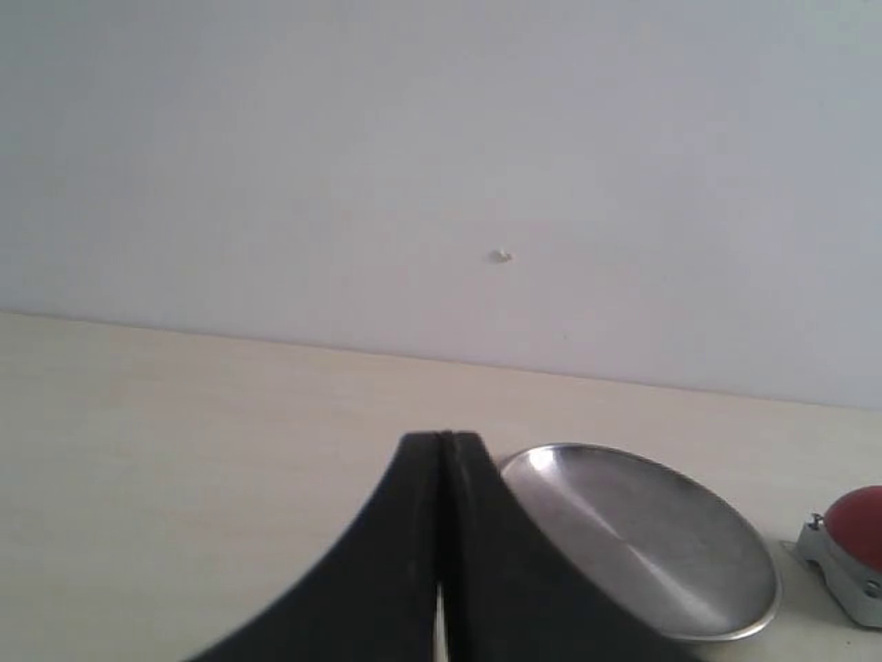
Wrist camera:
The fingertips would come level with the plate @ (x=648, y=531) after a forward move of 30.5 cm.
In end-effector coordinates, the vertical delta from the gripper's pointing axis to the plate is 25.9 cm down.
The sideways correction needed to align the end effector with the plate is 15.1 cm right.
